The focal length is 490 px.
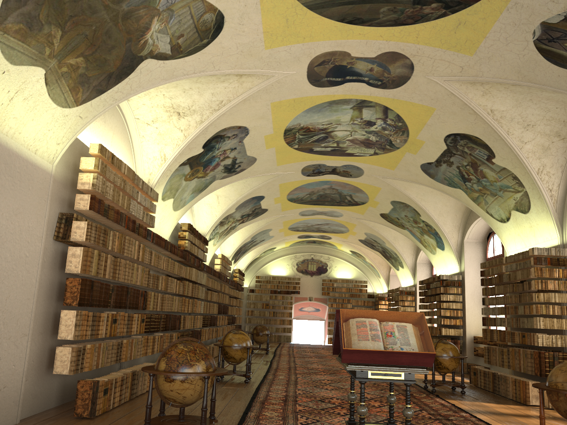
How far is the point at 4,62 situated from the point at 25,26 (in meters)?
0.55

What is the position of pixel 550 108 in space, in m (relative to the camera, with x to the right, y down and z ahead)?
(6.11, -2.60, 11.24)

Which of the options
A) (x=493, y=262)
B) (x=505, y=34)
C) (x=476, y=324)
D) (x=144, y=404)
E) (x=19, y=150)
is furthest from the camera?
(x=476, y=324)

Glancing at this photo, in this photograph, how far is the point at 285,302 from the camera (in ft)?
120

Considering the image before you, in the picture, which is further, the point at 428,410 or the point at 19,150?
the point at 428,410

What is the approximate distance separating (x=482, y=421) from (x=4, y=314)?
28.1 feet

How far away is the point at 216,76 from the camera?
35.5 feet

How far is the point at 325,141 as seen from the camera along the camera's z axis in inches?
627

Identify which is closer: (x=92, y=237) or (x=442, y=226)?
(x=92, y=237)

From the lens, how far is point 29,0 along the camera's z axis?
6.14m

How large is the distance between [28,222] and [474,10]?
8.36 meters

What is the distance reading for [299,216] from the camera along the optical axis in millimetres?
27359

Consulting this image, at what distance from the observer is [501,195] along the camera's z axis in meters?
14.5

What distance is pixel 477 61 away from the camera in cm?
1009

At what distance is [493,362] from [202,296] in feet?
35.5

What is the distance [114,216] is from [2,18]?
179 inches

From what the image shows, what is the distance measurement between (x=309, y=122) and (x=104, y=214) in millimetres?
7016

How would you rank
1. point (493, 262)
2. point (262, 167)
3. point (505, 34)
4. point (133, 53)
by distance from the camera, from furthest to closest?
1. point (262, 167)
2. point (493, 262)
3. point (505, 34)
4. point (133, 53)

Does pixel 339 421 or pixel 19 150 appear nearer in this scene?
pixel 19 150

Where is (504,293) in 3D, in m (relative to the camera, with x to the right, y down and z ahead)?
(6.41, 2.07, 14.27)

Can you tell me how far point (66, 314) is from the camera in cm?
841

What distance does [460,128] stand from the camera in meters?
12.9

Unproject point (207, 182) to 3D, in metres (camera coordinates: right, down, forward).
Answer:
(-2.48, -1.30, 16.13)
